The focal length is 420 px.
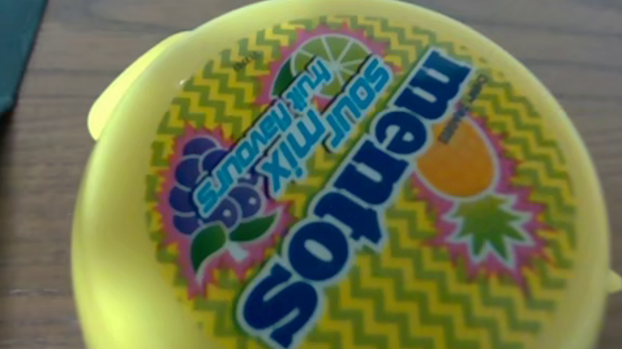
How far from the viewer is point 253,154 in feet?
0.213

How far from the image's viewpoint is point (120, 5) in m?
0.182

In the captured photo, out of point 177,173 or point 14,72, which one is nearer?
point 177,173

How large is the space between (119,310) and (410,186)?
0.044 meters

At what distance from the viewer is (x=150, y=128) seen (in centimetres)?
6.6

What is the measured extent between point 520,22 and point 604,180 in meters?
0.081

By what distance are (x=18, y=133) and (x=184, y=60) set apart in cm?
11.0

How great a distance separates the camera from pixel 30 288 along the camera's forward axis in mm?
123

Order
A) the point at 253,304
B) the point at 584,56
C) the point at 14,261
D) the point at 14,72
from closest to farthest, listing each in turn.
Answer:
the point at 253,304
the point at 14,261
the point at 14,72
the point at 584,56

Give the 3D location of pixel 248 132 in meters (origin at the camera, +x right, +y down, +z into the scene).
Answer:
(-0.010, -0.007, 0.067)

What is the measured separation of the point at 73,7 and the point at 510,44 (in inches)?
7.42

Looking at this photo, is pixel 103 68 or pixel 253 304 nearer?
pixel 253 304

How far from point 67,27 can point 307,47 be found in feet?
0.475

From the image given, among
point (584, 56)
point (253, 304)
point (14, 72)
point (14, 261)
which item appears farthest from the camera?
point (584, 56)

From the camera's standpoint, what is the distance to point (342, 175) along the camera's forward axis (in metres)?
0.064

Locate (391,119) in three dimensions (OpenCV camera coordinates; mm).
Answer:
(13, -9, 69)

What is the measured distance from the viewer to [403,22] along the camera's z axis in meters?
0.080

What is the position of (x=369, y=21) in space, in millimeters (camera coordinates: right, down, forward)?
(11, -29, 80)

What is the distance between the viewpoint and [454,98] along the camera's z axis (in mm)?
72

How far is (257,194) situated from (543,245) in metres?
0.043

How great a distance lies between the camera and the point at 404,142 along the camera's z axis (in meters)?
0.068

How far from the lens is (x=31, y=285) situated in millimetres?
123

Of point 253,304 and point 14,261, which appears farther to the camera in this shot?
point 14,261
